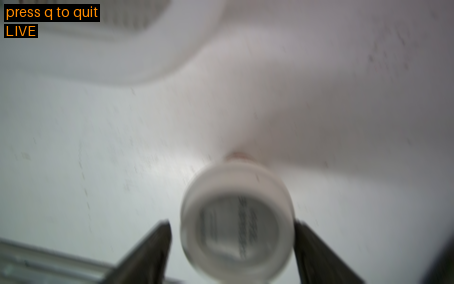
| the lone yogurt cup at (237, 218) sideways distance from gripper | Right 0.4 centimeters |
